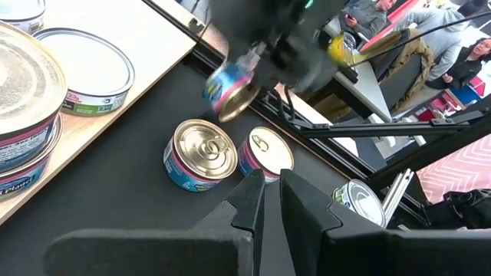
<question>Would the gold-topped can seen at column 33, row 80 take up less of the picture if it were relocated to the white-topped can seen at column 265, row 152's position?</question>
<answer>yes</answer>
<question>If this photo were mirrored left-to-right, would the white-topped can seen at column 265, row 152 then appear to the right of the gold-topped can seen at column 33, row 80?</question>
<answer>no</answer>
<question>If the gold-topped can seen at column 33, row 80 were removed, would the number of items to the right of the gripper, from the camera's view, go down?</question>
<answer>no</answer>
<question>If y counts upward from the bottom of the image, does max(y of the white-topped can seen at column 265, row 152, y of the gold-topped can seen at column 33, row 80) equal the y of the white-topped can seen at column 265, row 152?</question>
<answer>no</answer>
